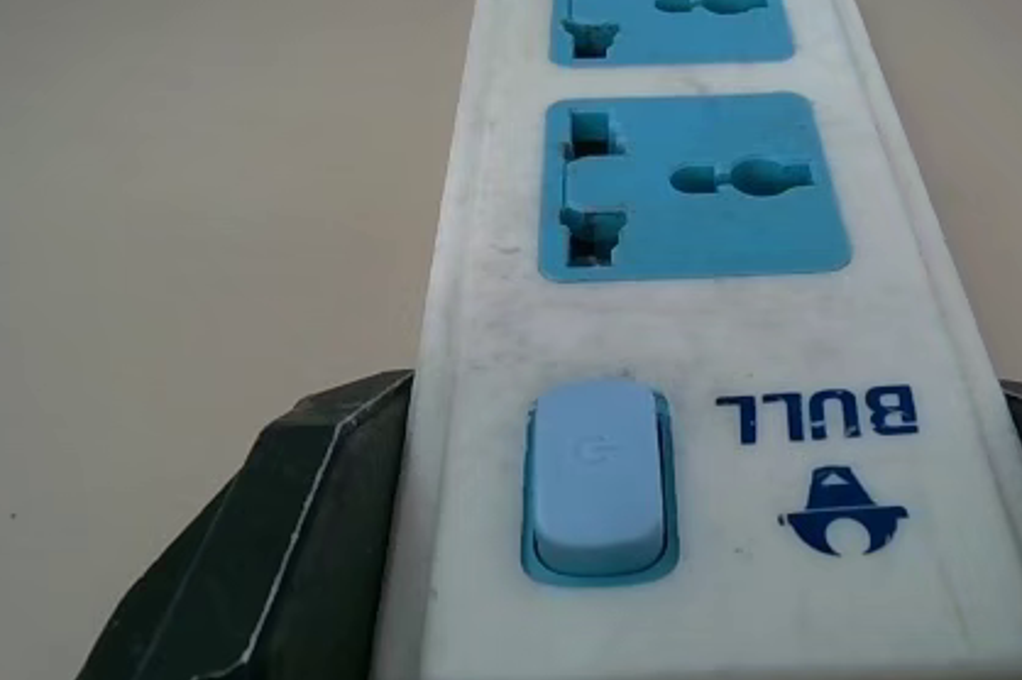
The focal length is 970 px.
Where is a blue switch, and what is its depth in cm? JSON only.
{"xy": [600, 495], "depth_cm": 7.6}
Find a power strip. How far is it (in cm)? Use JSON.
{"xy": [724, 568], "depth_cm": 7.4}
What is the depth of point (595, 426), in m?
0.080
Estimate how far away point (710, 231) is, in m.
0.101
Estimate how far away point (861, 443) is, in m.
0.081
